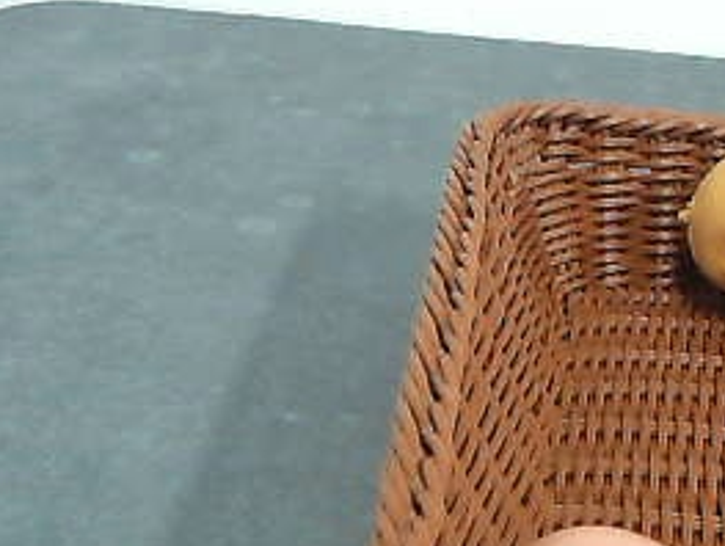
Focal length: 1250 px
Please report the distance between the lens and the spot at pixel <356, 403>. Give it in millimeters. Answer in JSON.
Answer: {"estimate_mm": 382}
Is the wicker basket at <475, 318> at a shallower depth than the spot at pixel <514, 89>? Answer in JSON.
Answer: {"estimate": true}
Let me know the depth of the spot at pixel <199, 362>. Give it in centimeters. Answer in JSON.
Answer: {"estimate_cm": 40.2}
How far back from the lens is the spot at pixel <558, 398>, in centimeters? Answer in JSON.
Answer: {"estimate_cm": 36.9}
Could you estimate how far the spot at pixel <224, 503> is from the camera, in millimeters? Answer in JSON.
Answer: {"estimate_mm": 337}
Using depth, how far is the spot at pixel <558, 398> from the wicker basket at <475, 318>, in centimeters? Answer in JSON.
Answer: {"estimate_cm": 7.2}
